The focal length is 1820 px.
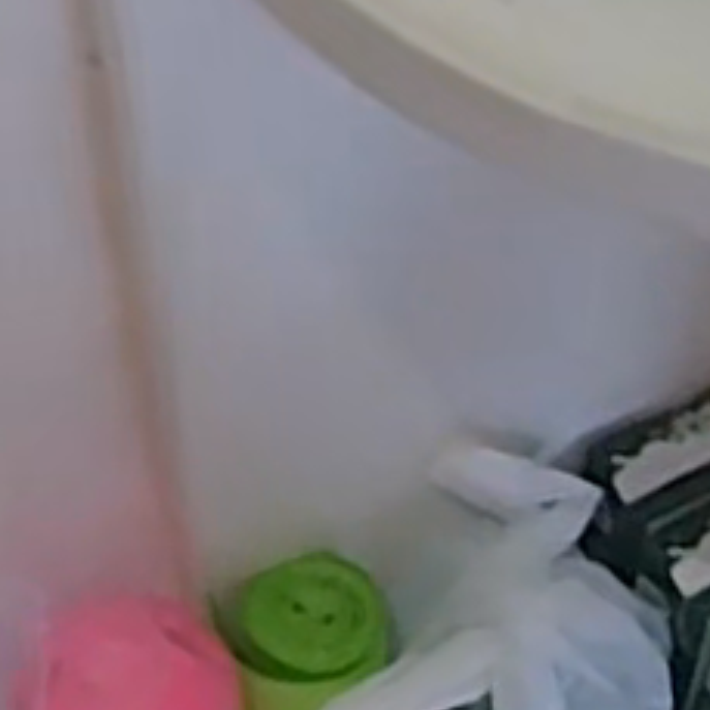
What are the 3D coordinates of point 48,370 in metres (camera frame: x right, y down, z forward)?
(-0.087, 0.005, 0.521)

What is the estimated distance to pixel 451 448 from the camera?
0.598 metres

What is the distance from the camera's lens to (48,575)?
0.599 meters

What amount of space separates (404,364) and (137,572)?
0.120 metres

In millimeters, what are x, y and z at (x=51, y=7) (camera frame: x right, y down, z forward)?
(-69, -78, 424)

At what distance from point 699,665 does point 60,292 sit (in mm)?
261

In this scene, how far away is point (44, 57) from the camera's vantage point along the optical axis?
0.436 meters

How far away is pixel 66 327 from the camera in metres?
0.509

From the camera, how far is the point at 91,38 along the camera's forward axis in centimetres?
43.4

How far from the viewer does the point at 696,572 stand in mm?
603

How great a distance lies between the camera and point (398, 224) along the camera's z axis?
1.651 ft

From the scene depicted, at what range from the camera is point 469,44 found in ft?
0.975

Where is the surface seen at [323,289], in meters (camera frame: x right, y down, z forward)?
(-0.009, -0.018, 0.516)

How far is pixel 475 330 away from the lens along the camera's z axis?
22.13 inches
